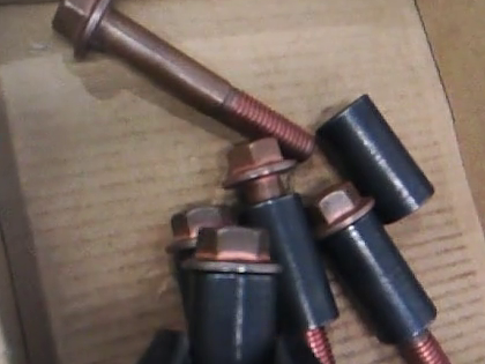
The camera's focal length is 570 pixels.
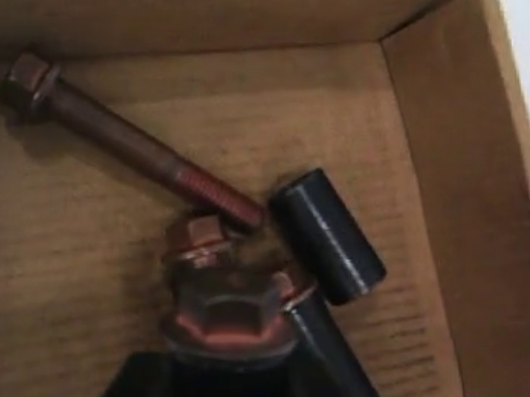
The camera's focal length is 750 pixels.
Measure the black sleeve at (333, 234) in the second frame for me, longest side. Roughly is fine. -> approximately 0.03 m
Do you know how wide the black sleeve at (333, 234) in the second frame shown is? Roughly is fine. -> approximately 0.02 m
